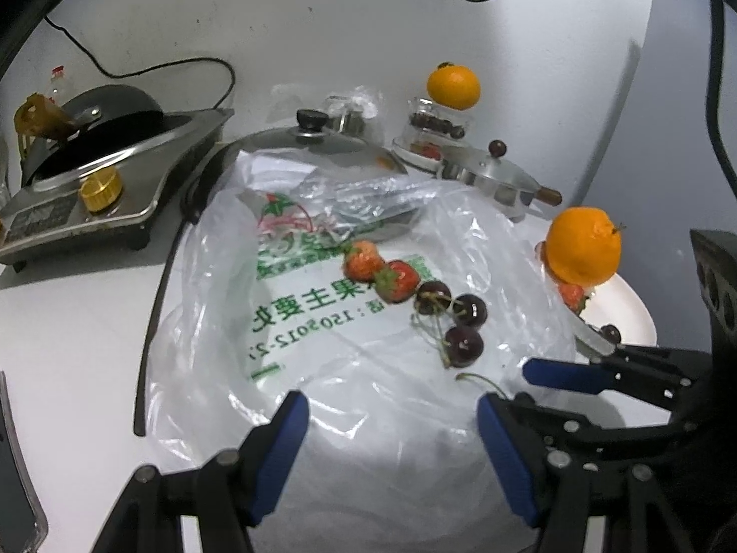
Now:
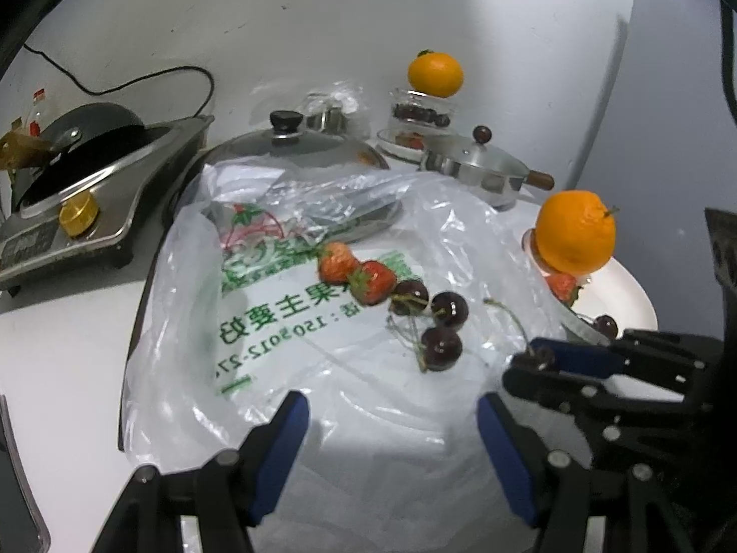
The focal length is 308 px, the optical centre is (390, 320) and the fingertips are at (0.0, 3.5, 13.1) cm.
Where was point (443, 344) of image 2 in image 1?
[467, 341]
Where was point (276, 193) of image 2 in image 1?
[309, 187]
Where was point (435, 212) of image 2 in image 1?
[457, 219]
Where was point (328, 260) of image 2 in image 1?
[357, 257]
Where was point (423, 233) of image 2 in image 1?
[444, 239]
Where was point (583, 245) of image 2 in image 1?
[592, 259]
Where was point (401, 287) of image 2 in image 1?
[425, 288]
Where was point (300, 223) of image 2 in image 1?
[329, 219]
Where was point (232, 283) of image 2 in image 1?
[258, 272]
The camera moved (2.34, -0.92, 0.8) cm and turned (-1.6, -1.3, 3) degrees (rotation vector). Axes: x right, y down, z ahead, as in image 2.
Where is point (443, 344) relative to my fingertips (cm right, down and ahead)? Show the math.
Match in image 1: (467, 341)
Lens distortion: small
With the camera's turn undone = (467, 341) rotated by (1.6, 1.3, -3) degrees = (475, 328)
Parallax in x = 475 - 443 = 32 px
Pixels from centre = 475 - 390 = 85 px
Depth = (focal length × move right - pixels from centre × move ahead) / parallax = (308 × 2.34 - 85 × 0.8) / 32 = (720.72 - 68) / 32 = 652.72 / 32 = 20.4 cm
Right of the camera = (x - centre x) × depth / focal length = (443 - 390) × 20.4 / 308 = 3.5 cm
Down from the camera = (y - centre y) × depth / focal length = (344 - 320) × 20.4 / 308 = 1.6 cm
From the fingertips = (right, down, depth) - fingertips = (3.5, 1.6, 20.4) - (0.0, 3.5, 13.1) = (3.5, -1.9, 7.3) cm
If I closed now, would that point be between the fingertips? no
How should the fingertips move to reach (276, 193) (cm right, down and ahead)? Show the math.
Match in image 1: (309, 187)
Lens distortion: too large to triangulate
Estimated depth ≈ 22.1 cm
Right of the camera ≈ -9.2 cm
Down from the camera ≈ -10.3 cm
From the fingertips = (right, down, depth) - fingertips = (-9.2, -10.3, 22.1) - (0.0, 3.5, 13.1) = (-9.2, -13.8, 9.0) cm
If I closed now, would that point be between the fingertips? no
